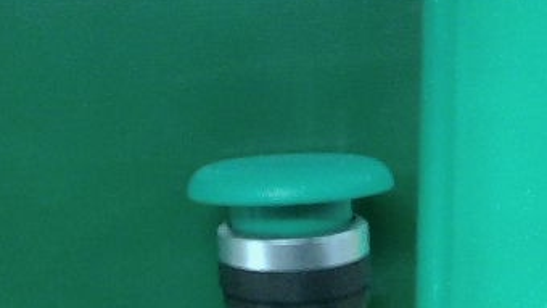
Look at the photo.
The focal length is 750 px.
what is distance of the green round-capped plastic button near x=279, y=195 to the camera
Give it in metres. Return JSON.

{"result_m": 0.136}

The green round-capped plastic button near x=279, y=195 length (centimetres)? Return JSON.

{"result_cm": 3.7}

